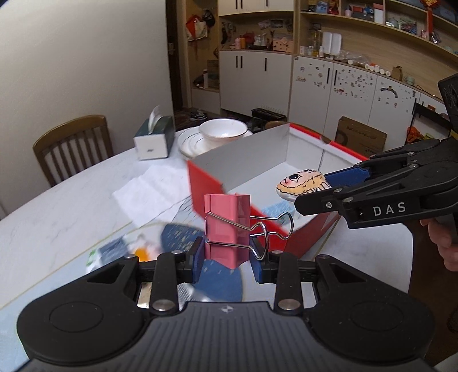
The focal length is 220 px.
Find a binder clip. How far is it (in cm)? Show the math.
Pixel: (228, 217)
Edge pixels: (248, 195), (248, 259)
Size in pixels = 259 − 195 = 64 px
True size ≈ 4.4 cm
Distance = focal length × true size ÷ size in pixels = 220 × 4.4 ÷ 64 = 15.1 cm
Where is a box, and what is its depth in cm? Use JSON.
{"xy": [357, 136], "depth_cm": 149.4}
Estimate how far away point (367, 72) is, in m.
1.287
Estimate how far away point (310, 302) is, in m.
0.254
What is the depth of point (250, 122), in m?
2.457
